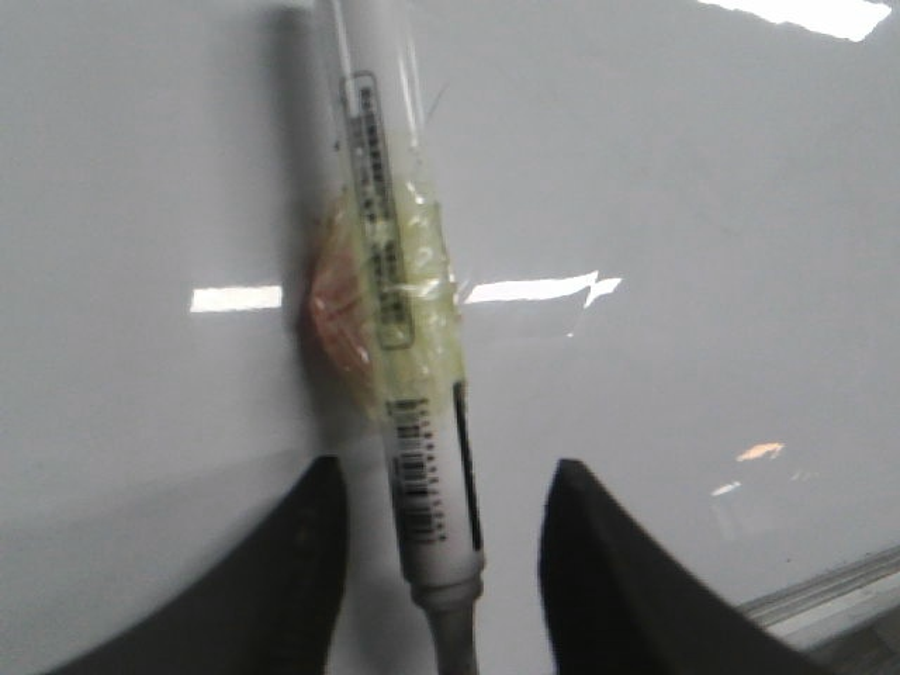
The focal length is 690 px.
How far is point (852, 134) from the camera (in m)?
0.22
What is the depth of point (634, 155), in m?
0.18
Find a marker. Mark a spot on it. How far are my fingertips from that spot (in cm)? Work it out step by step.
Where the fingertips would meet: pixel (448, 506), depth ≈ 11.6 cm
Marker: pixel (408, 288), depth ≈ 11.4 cm
Forward = object depth - fingertip depth = 11.4 - 11.6 = -0.2 cm
Right of the fingertips ≈ -0.7 cm
Down from the fingertips ≈ -3.6 cm
Total distance = sqrt(forward^2 + right^2 + down^2) = sqrt((-0.2)^2 + (-0.7)^2 + (-3.6)^2) = 3.7 cm
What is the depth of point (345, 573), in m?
0.11
